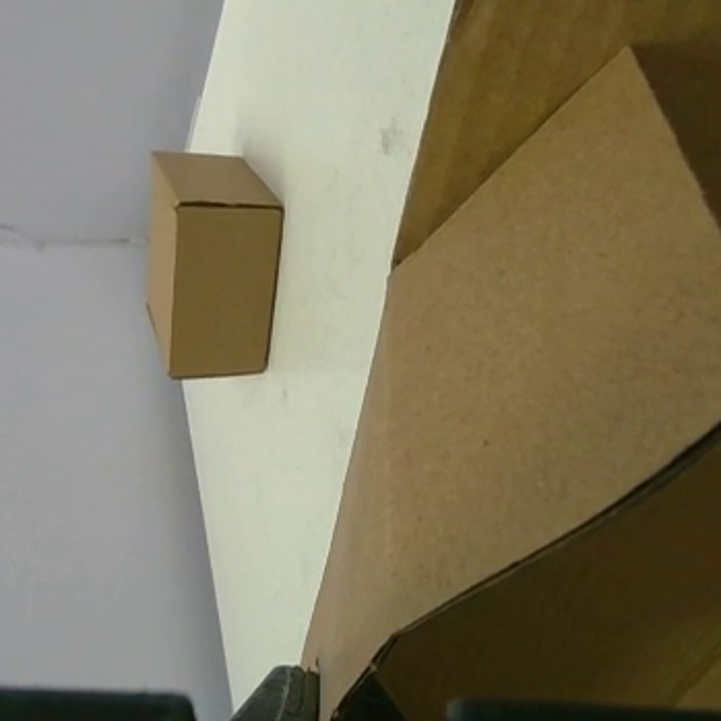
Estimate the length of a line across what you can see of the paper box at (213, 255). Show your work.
Actual size ≈ 13.4 cm
Endpoints: (208, 376), (219, 155)
Size in the image = √((219 − 208)² + (376 − 155)²) = 221 px
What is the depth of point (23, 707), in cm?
3.7
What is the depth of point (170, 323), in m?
0.472
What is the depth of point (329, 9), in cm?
36.3
